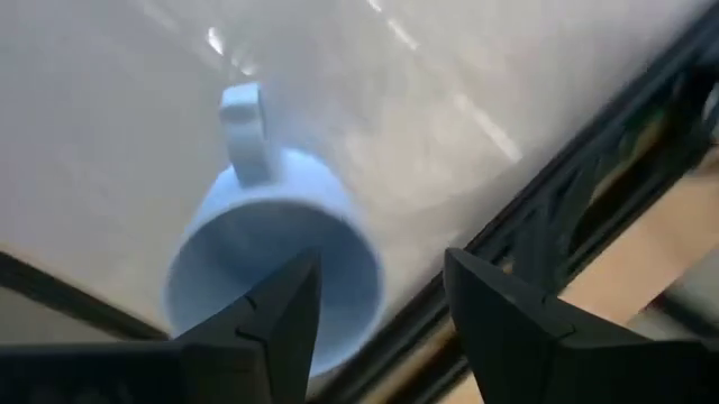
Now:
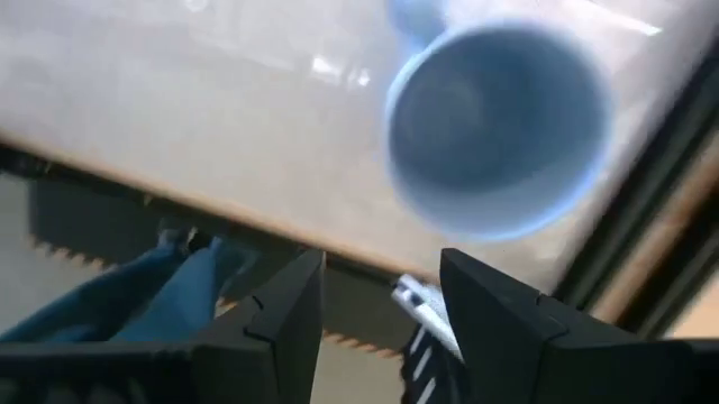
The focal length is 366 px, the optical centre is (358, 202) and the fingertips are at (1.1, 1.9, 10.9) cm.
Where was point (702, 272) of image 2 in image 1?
[454, 378]
